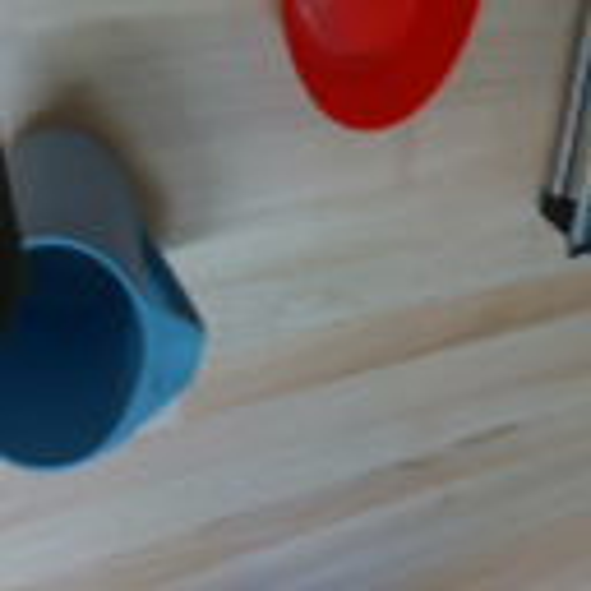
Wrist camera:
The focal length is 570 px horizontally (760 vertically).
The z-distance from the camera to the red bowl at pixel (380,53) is 0.363 metres.
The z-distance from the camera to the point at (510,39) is 0.388 metres.
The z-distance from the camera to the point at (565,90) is 0.412 metres.
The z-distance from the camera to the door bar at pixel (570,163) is 0.416 metres.
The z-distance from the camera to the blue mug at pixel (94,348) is 0.326 metres.
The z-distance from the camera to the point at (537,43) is 0.395 metres.
